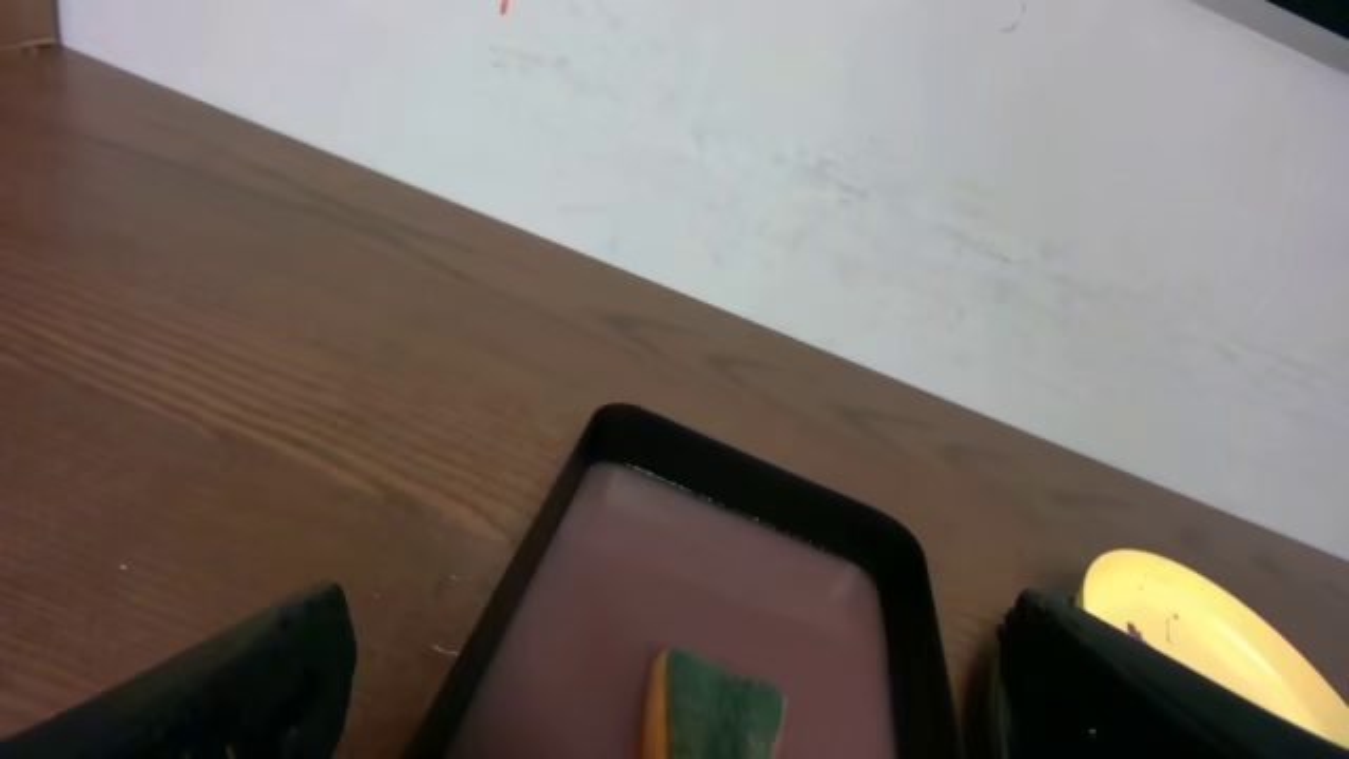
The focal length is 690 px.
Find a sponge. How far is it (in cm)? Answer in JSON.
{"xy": [713, 709], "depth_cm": 24.7}
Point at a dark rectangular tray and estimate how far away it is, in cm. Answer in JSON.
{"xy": [629, 439], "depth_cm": 37.1}
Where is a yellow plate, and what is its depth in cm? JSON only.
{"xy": [1145, 593], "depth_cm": 42.5}
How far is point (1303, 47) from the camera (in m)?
0.492
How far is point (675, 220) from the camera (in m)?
0.593
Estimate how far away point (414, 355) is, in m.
0.404
